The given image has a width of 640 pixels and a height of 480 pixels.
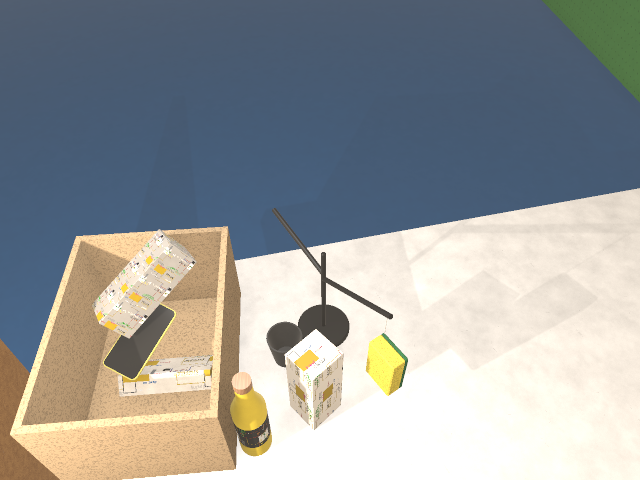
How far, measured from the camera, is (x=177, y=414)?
75.9cm

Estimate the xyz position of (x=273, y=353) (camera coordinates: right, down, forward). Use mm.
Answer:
(-93, 227, 1016)

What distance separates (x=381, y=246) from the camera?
1.29m

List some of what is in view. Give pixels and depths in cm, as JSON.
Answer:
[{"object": "box", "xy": [143, 284], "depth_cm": 92.3}]

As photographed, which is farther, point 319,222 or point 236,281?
point 319,222

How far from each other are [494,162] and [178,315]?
2106mm

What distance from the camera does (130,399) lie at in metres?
1.01

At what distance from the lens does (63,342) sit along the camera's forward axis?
901 mm

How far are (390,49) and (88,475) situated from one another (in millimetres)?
3371

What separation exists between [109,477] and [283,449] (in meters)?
0.31

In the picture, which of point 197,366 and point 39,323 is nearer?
point 197,366

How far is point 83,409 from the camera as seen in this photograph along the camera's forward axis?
0.96 meters

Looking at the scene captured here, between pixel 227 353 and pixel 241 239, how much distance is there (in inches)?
58.14

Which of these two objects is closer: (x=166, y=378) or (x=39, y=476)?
(x=166, y=378)

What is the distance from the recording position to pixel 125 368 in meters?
0.94

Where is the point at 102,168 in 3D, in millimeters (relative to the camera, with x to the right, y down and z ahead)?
(-1162, -382, 2717)

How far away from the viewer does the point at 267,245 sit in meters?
2.33

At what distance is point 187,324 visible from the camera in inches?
44.33
